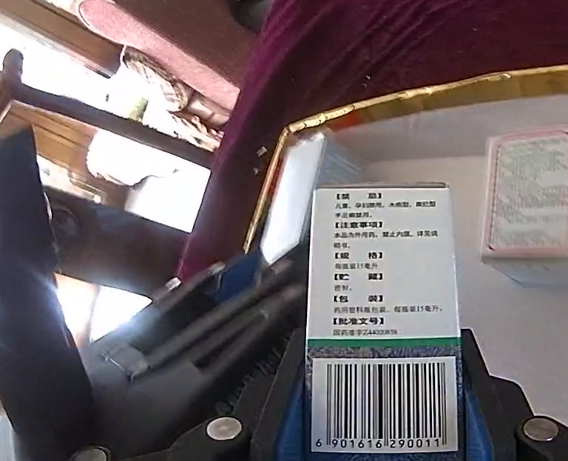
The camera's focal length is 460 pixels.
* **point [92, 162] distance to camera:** 246.9 centimetres
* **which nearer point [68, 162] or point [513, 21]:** point [513, 21]
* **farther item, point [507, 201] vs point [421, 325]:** point [507, 201]
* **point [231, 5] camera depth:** 123.2 centimetres
